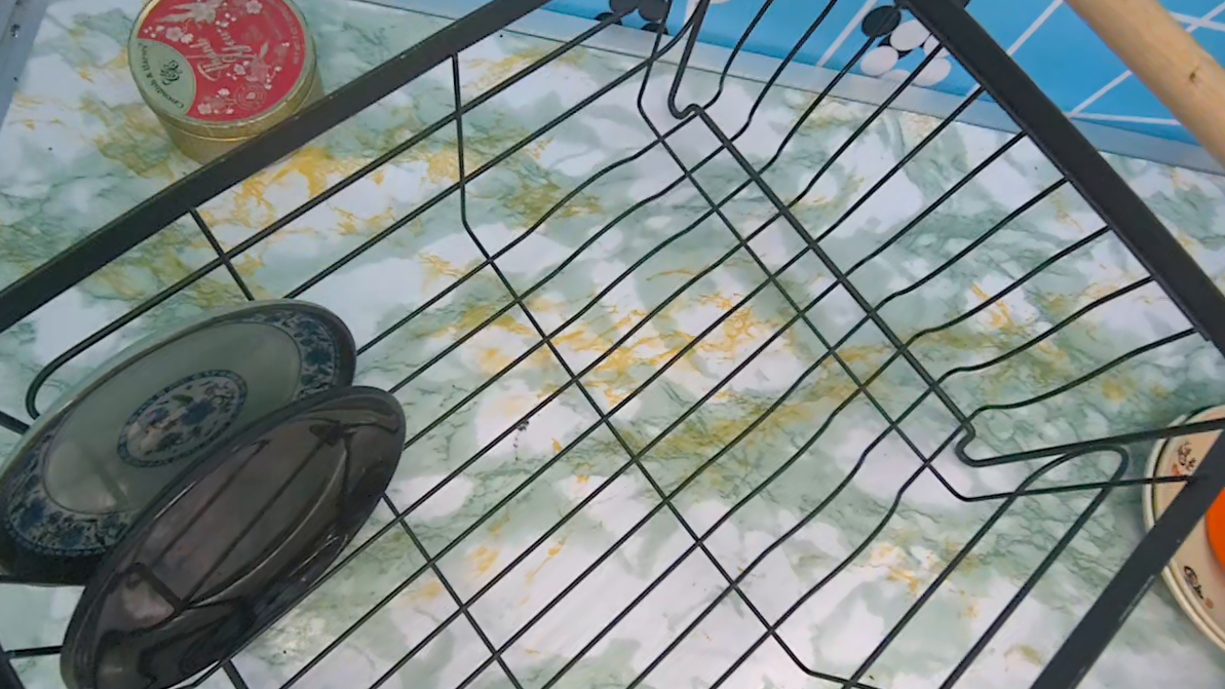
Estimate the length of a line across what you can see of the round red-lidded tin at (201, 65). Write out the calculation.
Actual size ≈ 9.7 cm
Edge pixels: (142, 97), (300, 14)
Apparent size = √((300 − 142)² + (97 − 14)²) = 178 px
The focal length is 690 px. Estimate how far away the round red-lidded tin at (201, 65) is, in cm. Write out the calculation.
Depth = focal length × actual size / apparent size = 690 × 9.7 / 178 = 37.6 cm
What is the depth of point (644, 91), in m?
0.462
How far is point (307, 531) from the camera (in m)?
0.314
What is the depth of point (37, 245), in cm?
38.0
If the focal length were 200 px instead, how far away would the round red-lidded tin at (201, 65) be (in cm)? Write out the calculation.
Depth = focal length × actual size / apparent size = 200 × 9.7 / 178 = 10.9 cm
